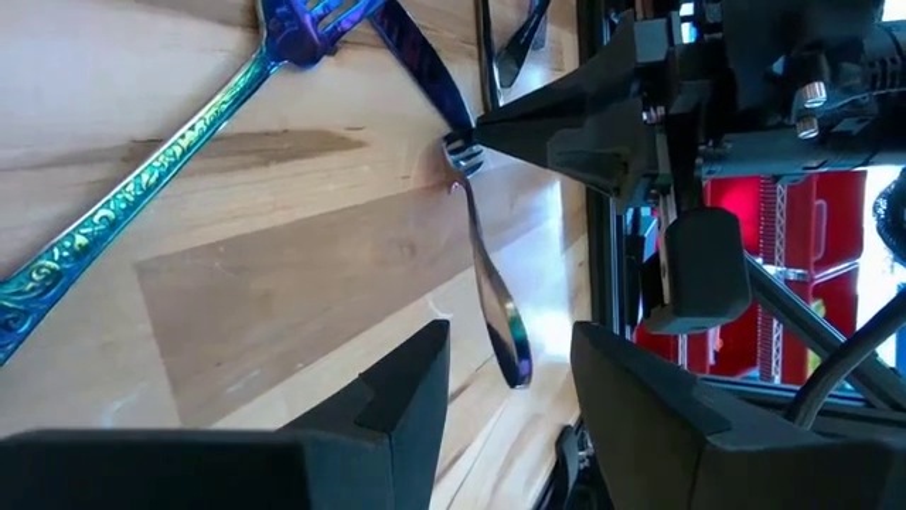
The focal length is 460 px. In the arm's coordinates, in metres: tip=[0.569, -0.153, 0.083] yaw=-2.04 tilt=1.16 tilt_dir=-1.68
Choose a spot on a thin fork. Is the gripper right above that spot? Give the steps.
Thin fork: pixel (463, 153)
Spot straight below the gripper: (294, 322)
Offset right in the image ≈ 0.093 m
Offset up in the image ≈ 0.067 m
Image right, in the arm's axes = (cos(yaw), sin(yaw)) = (cos(-2.04), sin(-2.04)) = (-0.452, -0.892)
Image up, in the arm's axes = (-sin(yaw), cos(yaw)) = (0.892, -0.452)
Move = offset right * image right + offset up * image up = 0.093 * (-0.452, -0.892) + 0.067 * (0.892, -0.452) = (0.018, -0.113) m
New position = tip + move = (0.569, -0.153) + (0.018, -0.113) = (0.587, -0.266) m
Length of the move = sqrt(0.018^2 + (-0.113)^2) = 0.114 m
Lined up (within 0.02 m)? 0.114 >= 0.02, so no
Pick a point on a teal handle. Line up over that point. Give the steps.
Teal handle: pixel (38, 284)
Spot straight below the gripper: (294, 322)
Offset right in the image ≈ -0.060 m
Offset up in the image ≈ 0.015 m
Image right, in the arm's axes = (cos(yaw), sin(yaw)) = (cos(-2.04), sin(-2.04)) = (-0.452, -0.892)
Image up, in the arm's axes = (-sin(yaw), cos(yaw)) = (0.892, -0.452)
Move = offset right * image right + offset up * image up = -0.060 * (-0.452, -0.892) + 0.015 * (0.892, -0.452) = (0.040, 0.047) m
New position = tip + move = (0.569, -0.153) + (0.040, 0.047) = (0.609, -0.106) m
Length of the move = sqrt(0.040^2 + 0.047^2) = 0.062 m
Already lined up (within 0.02 m)? 0.062 >= 0.02, so no
